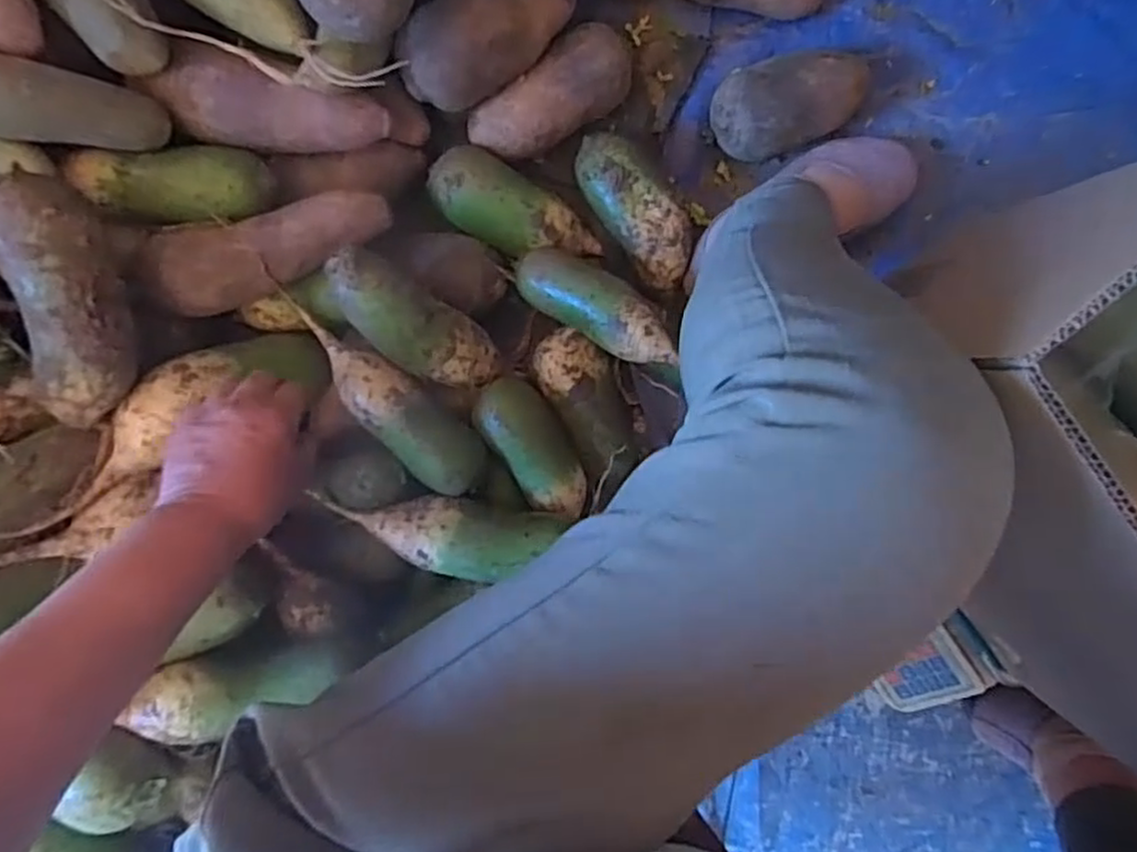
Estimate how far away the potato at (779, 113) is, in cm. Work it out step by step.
Opposite edges: (710, 128), (870, 74)
Actual size ~ 15.0 cm
Size in pixels = sqrt((870 - 710)**2 + (128 - 74)**2) = 169 px
Focal length ~ 730 px
Depth = focal length * actual size / size in pixels = 730 * 15.0 / 169 = 64.8 cm
